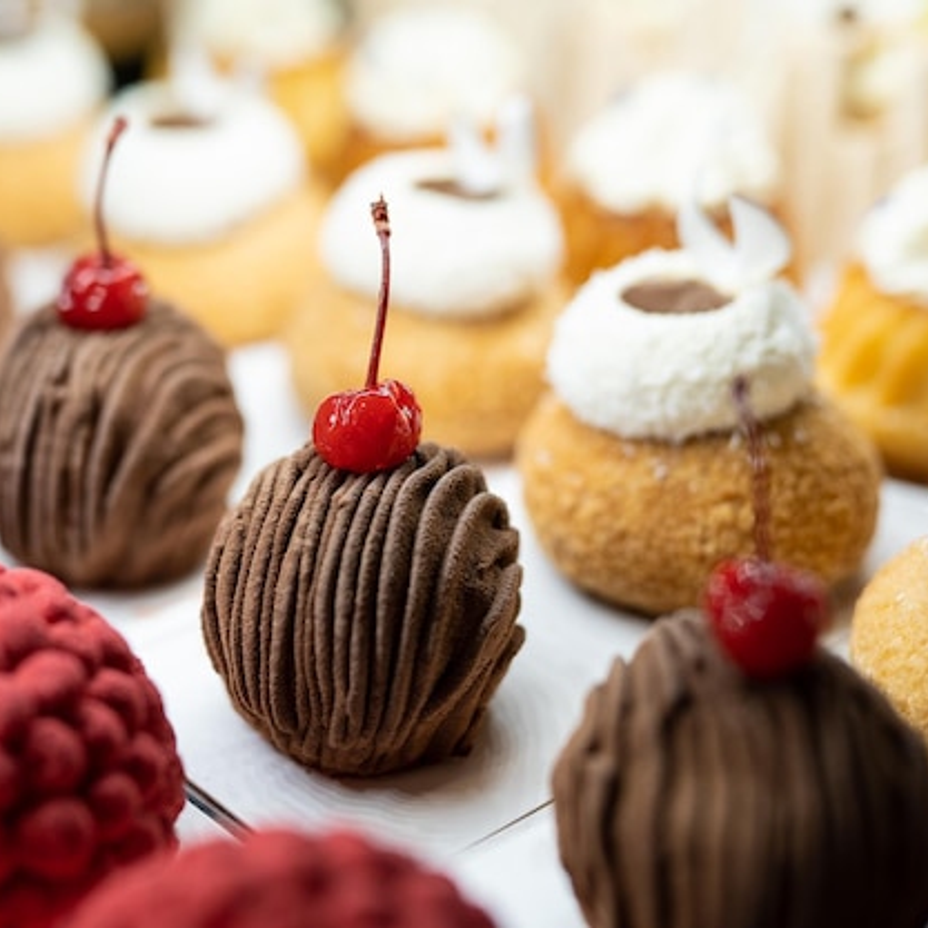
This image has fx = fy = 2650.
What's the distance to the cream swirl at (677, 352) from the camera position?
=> approximately 529 mm
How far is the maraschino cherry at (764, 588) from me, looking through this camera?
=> approximately 424 mm
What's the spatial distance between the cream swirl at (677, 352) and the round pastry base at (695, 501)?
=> approximately 31 mm
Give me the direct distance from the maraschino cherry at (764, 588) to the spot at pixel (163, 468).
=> approximately 170 mm
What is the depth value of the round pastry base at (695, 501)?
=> approximately 536 mm
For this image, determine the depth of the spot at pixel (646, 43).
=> approximately 700 mm
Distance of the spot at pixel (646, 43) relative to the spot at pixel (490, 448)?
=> approximately 143 mm
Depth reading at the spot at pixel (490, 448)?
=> approximately 619 mm
